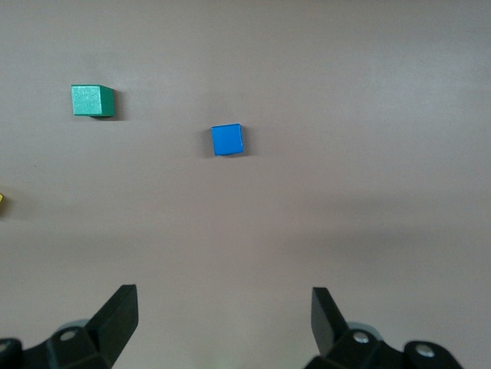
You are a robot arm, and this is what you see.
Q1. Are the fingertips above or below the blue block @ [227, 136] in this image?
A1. below

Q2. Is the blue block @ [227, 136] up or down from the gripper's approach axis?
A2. up

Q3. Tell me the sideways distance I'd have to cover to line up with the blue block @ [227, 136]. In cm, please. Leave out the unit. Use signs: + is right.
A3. -2.0

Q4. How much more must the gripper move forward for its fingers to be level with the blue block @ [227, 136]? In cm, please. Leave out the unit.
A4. 36.5

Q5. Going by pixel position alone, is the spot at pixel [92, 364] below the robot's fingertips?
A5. yes

